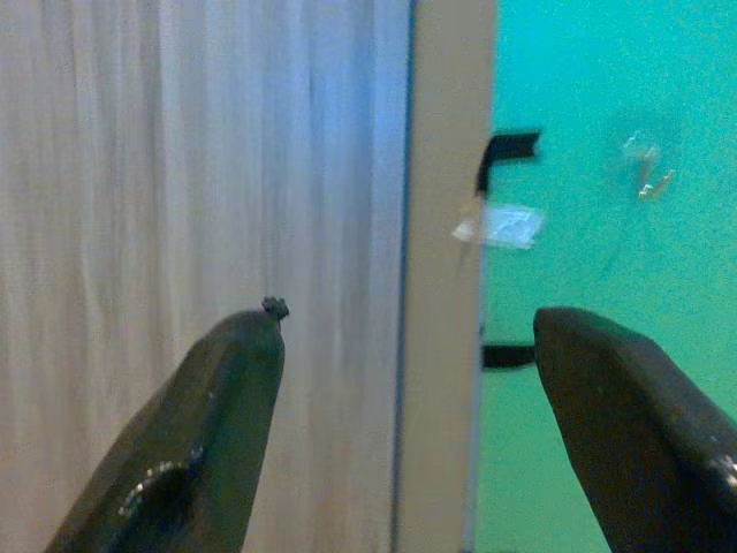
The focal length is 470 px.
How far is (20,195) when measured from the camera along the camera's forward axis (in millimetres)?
423

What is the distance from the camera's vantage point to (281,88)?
449 mm

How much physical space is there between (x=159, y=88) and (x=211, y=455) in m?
0.455

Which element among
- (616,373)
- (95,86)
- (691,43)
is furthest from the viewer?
(95,86)

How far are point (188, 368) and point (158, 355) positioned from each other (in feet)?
1.385

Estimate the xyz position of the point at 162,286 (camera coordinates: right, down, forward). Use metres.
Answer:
(-0.196, 0.007, 0.445)

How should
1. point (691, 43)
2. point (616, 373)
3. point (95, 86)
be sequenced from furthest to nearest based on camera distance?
point (95, 86), point (691, 43), point (616, 373)

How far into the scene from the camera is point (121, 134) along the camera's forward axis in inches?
16.88

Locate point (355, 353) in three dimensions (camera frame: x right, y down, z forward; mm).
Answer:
(-15, 78, 492)

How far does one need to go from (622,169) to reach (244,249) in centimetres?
32.7

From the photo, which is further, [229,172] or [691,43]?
[229,172]

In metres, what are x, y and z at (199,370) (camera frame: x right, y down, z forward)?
(-0.026, 0.014, 0.071)

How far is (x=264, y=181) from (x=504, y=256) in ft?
0.843

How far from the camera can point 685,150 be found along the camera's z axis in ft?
1.008

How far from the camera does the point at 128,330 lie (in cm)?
44.5

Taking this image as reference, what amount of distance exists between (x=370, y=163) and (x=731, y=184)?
0.297 metres

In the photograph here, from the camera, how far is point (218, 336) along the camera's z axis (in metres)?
0.079

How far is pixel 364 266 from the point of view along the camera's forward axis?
18.92 inches

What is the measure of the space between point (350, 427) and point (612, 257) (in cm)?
31.8

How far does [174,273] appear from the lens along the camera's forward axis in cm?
44.5

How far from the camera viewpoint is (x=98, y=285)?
437 mm

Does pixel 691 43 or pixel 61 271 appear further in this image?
pixel 61 271

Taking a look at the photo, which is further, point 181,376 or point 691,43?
point 691,43
